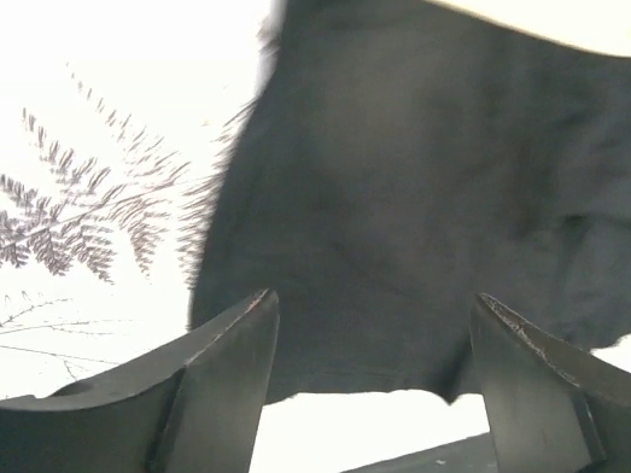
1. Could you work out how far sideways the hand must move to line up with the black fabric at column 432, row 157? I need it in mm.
Close to 23 millimetres to the right.
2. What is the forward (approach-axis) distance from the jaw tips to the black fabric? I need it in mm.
65 millimetres in the pointing direction.
